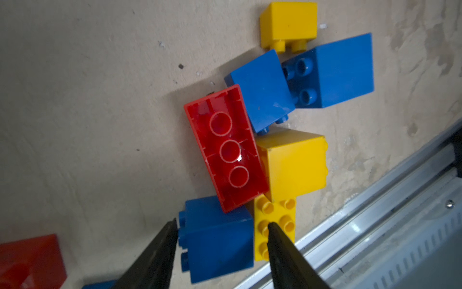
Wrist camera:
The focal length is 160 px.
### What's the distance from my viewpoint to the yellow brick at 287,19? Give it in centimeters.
9.7

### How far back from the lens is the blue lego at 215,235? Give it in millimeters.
90

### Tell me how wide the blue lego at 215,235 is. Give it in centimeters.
4.3

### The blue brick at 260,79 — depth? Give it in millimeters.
98

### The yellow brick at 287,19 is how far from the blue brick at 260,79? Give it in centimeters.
3.7

